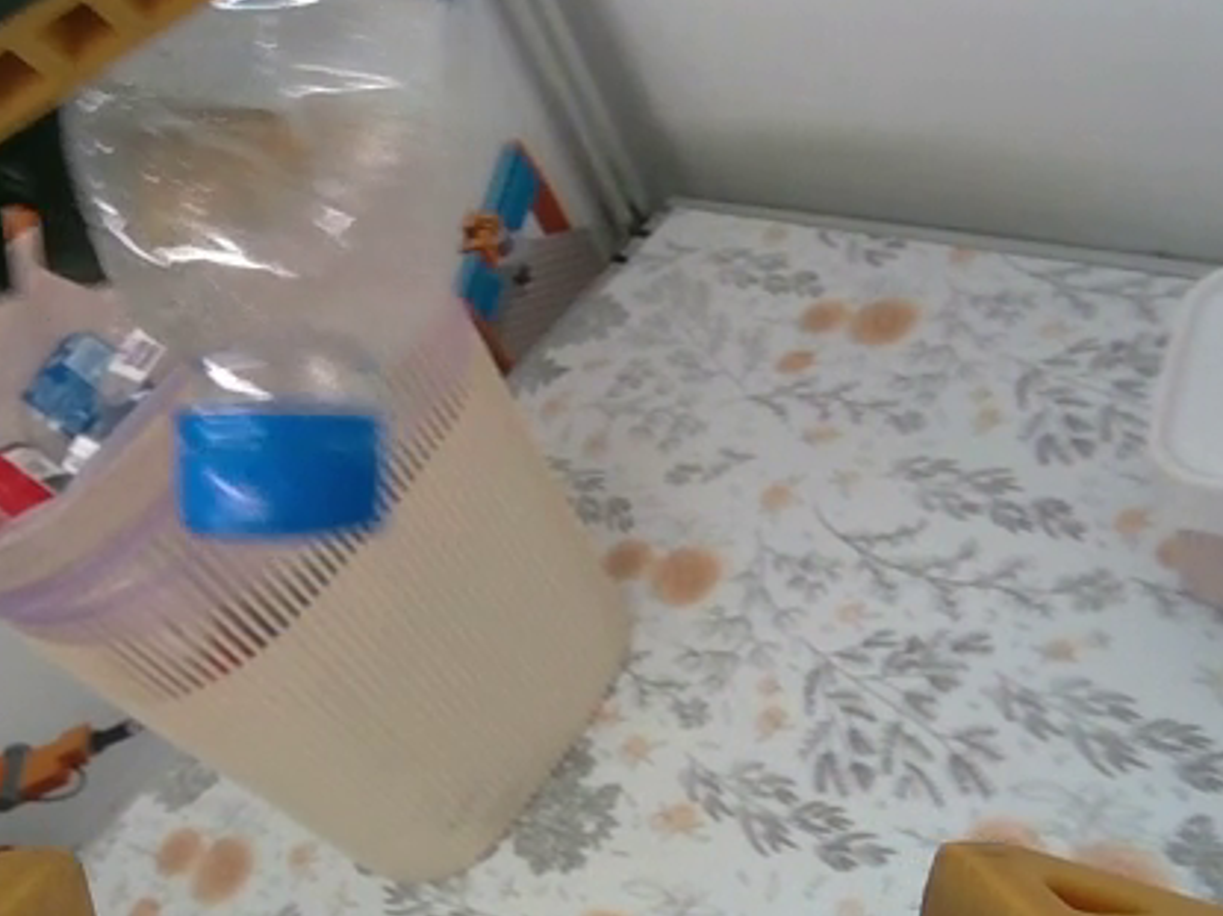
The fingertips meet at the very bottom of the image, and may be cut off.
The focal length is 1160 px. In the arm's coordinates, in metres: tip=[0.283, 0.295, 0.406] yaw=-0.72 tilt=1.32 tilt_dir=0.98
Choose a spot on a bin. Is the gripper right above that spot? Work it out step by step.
Bin: pixel (440, 664)
Spot straight below the gripper: below the image
Error right in the image ≈ -0.146 m
Error up in the image ≈ 0.250 m
Image right, in the arm's axes = (cos(yaw), sin(yaw)) = (cos(-0.72), sin(-0.72)) = (0.752, -0.659)
Image up, in the arm's axes = (-sin(yaw), cos(yaw)) = (0.659, 0.752)
Move = error right × image right + error up × image up = -0.146 × (0.752, -0.659) + 0.250 × (0.659, 0.752) = (0.055, 0.284) m
Goal = tip + move = (0.283, 0.295) + (0.055, 0.284) = (0.338, 0.579) m
Distance to move = √(0.055² + 0.284²) = 0.289 m
Lined up (within 0.02 m)? 0.289 ≥ 0.02, so no
